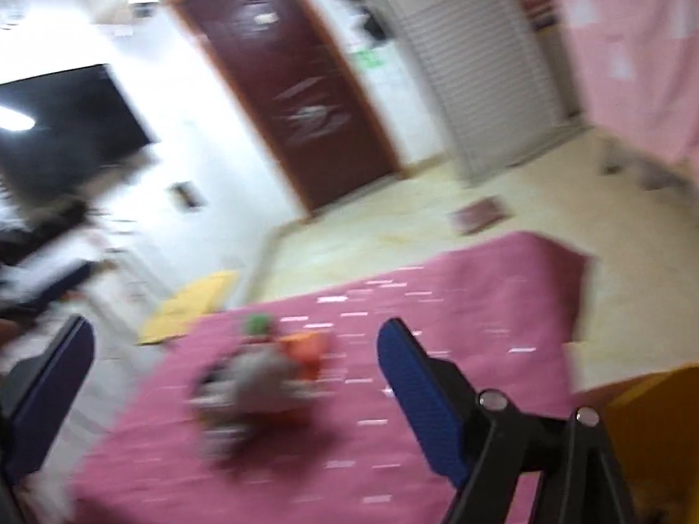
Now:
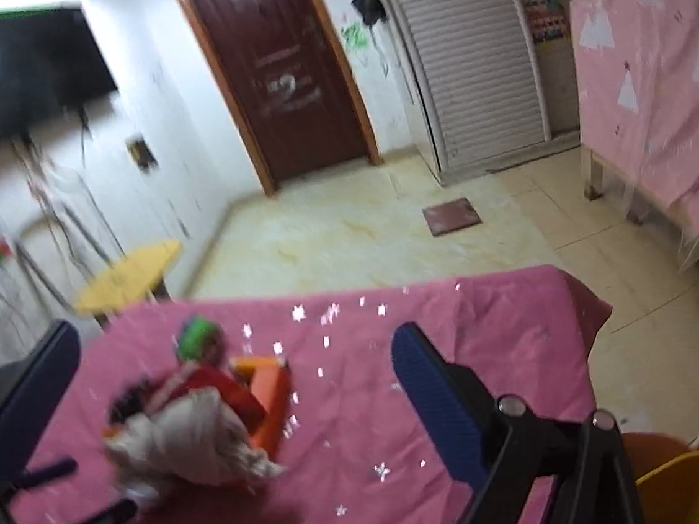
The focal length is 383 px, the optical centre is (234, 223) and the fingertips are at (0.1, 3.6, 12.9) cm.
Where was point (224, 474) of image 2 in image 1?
[283, 422]
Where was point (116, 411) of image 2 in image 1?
[195, 388]
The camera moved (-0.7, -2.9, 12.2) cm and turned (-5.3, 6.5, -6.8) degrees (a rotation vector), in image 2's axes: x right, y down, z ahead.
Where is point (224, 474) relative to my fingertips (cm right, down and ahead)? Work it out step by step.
Match in image 1: (283, 422)
Lens distortion: too large to triangulate
Estimated depth ≈ 21.1 cm
Right of the camera ≈ -0.7 cm
Down from the camera ≈ 16.4 cm
From the fingertips = (right, down, depth) - fingertips = (-0.7, 16.4, 21.1) - (0.1, 3.6, 12.9) = (-0.8, 12.8, 8.2) cm
Between the fingers? no
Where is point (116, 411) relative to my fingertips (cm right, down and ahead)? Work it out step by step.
Match in image 1: (195, 388)
Lens distortion: too large to triangulate
Estimated depth ≈ 31.5 cm
Right of the camera ≈ -11.0 cm
Down from the camera ≈ 17.5 cm
From the fingertips = (right, down, depth) - fingertips = (-11.0, 17.5, 31.5) - (0.1, 3.6, 12.9) = (-11.1, 13.9, 18.6) cm
Between the fingers? no
